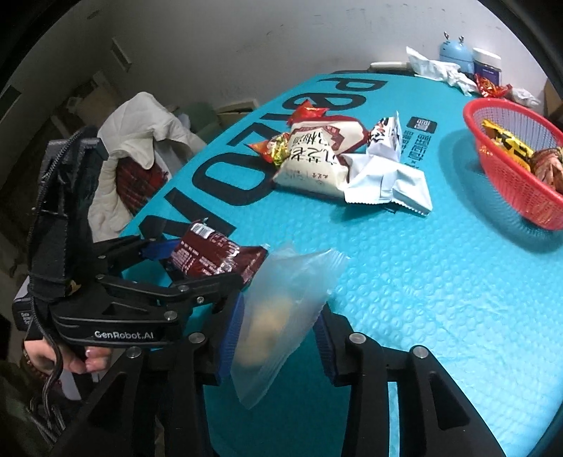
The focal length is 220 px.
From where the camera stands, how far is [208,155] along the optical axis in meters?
0.342

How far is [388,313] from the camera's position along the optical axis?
11.7 centimetres

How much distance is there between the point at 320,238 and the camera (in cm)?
16.9

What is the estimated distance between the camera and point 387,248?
142 millimetres

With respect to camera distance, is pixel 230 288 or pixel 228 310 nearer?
pixel 228 310

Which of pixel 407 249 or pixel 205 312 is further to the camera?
pixel 205 312

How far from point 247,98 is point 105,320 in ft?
3.414

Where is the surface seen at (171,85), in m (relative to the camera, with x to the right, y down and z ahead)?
(-0.735, -1.071, 1.089)

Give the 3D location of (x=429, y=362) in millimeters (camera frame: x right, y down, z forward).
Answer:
(55, 45, 55)

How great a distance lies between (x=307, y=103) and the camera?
0.269m

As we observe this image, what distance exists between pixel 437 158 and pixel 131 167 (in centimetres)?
85.3

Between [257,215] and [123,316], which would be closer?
[123,316]

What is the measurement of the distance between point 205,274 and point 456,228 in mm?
196

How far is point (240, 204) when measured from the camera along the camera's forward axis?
0.232 m

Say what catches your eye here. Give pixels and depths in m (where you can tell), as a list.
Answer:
- white packet (384, 179): 0.137 m
- clear plastic pouch (282, 309)
- red basket (517, 151)

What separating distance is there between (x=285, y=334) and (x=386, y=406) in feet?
0.222

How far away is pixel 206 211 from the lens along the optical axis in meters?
0.250

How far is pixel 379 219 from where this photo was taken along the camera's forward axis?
0.518 ft
